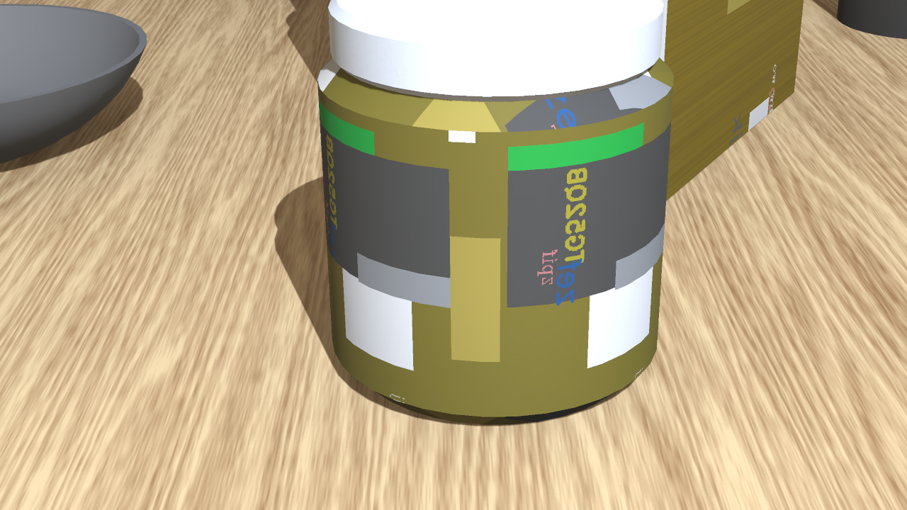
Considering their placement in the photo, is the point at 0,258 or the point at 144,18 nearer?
the point at 0,258

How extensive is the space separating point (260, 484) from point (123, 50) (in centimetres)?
28.7

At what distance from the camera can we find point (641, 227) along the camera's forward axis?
312 mm

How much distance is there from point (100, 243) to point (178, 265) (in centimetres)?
3.4

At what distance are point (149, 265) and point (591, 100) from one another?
17.8 centimetres

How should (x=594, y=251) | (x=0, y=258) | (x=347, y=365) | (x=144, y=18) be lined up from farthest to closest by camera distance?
(x=144, y=18)
(x=0, y=258)
(x=347, y=365)
(x=594, y=251)

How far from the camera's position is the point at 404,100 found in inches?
11.48

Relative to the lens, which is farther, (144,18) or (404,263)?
(144,18)

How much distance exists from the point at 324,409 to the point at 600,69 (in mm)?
112

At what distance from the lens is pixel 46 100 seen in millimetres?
455

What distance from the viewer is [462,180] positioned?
0.290m

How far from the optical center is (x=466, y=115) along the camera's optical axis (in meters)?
0.286

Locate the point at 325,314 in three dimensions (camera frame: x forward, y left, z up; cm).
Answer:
(37.8, 3.7, -1.7)

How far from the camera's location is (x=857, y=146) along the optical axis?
50.1 centimetres

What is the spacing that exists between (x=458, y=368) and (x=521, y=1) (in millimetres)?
89

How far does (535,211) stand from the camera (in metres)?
0.292

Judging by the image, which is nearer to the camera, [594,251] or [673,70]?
[594,251]

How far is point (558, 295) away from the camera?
0.303m

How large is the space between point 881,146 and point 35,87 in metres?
0.350

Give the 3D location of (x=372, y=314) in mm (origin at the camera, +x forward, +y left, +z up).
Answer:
(317, 20, -15)

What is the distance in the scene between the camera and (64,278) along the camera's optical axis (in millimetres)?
401

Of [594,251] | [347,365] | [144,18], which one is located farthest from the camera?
[144,18]

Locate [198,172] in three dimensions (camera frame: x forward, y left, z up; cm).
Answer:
(48.3, 9.5, 3.1)
